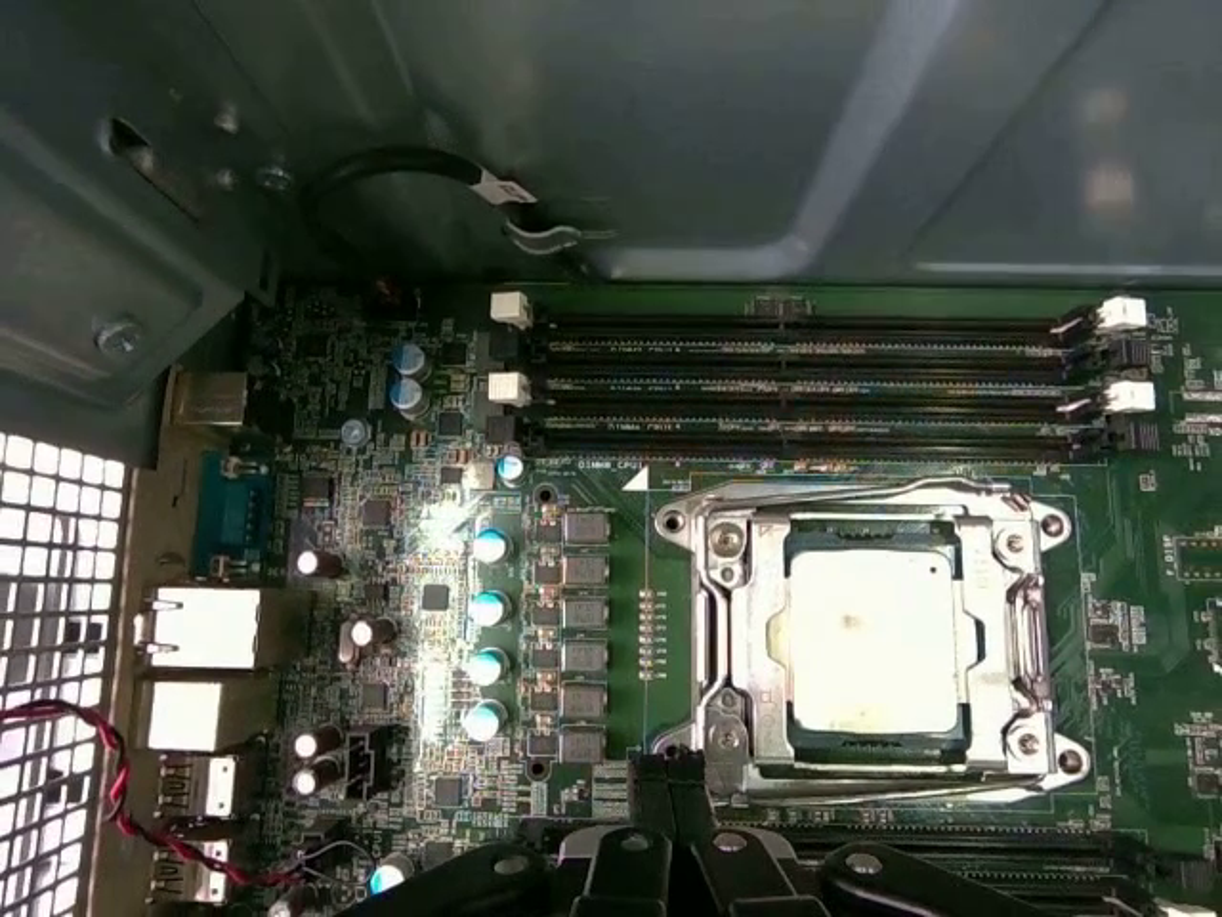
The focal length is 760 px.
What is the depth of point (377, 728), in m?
0.180
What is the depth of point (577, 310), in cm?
19.9
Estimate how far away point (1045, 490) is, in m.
0.189
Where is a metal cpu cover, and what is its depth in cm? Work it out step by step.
Position in the image: (871, 631)
Endpoints: (694, 643), (1047, 639)
Size in the image = √((1047 − 694)² + (643 − 639)²) = 353 px
True size ≈ 8.3 cm
Distance from the camera = focal length × true size / size in the image = 760 × 8.3 / 353 = 17.9 cm
